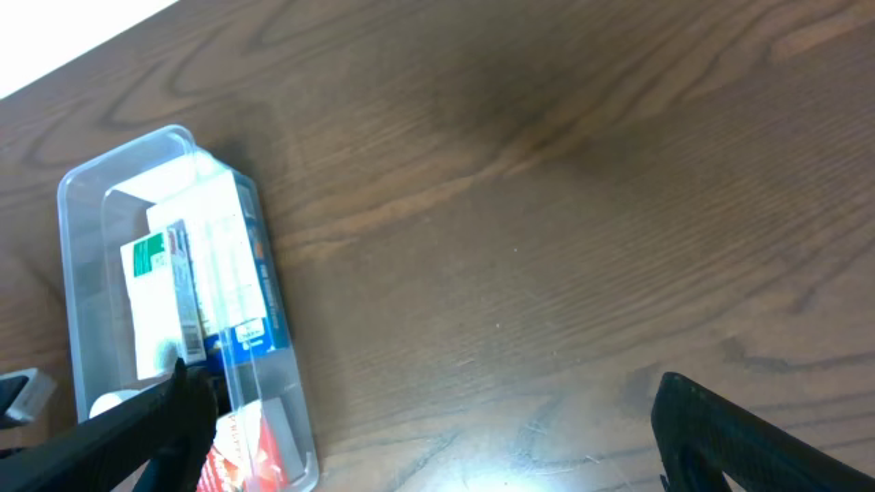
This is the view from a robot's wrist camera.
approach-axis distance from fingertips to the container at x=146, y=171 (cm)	30.2
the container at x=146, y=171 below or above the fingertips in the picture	above
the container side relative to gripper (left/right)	left
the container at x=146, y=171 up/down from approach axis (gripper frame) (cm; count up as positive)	-3.1
